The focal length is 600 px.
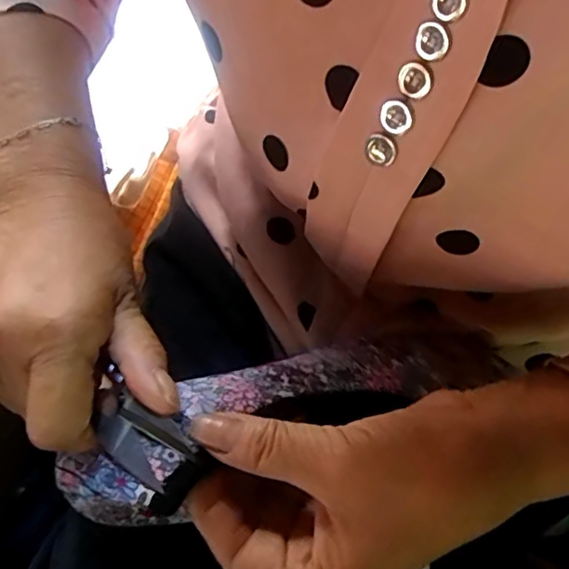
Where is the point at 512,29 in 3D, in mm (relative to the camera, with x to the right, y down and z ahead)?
(68, -76, 177)

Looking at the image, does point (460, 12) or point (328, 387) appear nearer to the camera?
point (460, 12)

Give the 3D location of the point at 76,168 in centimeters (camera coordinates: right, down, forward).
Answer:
(-9.4, -5.3, 27.1)

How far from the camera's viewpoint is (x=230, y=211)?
1.235 ft

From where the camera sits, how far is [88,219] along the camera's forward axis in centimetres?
25.5

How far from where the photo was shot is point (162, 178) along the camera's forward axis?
0.54m

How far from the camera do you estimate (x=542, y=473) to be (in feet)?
0.67

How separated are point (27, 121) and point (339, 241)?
153 millimetres

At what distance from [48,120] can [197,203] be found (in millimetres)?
147

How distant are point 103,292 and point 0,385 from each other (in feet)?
0.18

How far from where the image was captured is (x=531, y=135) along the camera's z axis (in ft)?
0.65

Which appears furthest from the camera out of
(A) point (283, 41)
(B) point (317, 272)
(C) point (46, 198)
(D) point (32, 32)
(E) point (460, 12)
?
(B) point (317, 272)

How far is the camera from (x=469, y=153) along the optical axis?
0.682 feet

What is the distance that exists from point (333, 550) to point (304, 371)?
0.269 feet

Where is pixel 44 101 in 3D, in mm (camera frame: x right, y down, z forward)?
(-112, -85, 277)

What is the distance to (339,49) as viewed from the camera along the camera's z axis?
0.719ft

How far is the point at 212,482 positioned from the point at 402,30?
0.18 metres

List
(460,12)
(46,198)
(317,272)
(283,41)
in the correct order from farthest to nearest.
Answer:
1. (317,272)
2. (46,198)
3. (283,41)
4. (460,12)

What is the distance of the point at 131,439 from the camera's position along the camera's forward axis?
0.23 meters

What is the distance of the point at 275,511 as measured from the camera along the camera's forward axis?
23.9 cm

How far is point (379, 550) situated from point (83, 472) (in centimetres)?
12.2

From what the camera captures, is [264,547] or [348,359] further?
[348,359]
